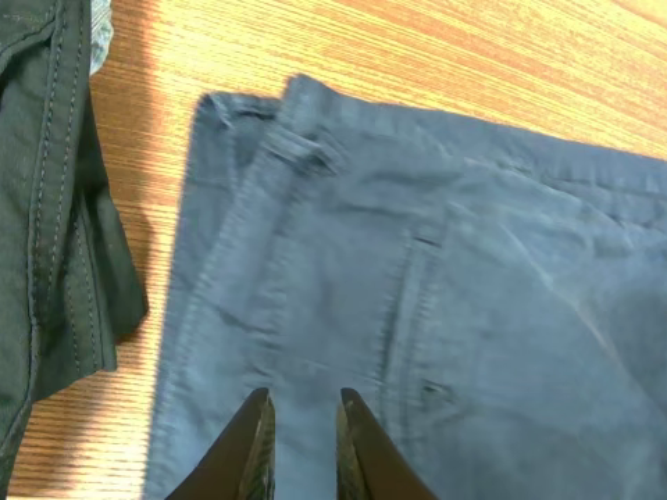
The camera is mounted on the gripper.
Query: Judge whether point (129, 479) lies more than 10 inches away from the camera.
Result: No
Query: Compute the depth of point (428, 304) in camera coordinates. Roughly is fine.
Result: Roughly 25 centimeters
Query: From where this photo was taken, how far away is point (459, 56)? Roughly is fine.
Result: Roughly 29 centimeters
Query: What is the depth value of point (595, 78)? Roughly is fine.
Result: Roughly 34 centimeters
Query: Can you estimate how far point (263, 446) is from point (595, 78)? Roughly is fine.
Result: Roughly 37 centimeters
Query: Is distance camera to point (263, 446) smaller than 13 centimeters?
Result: Yes
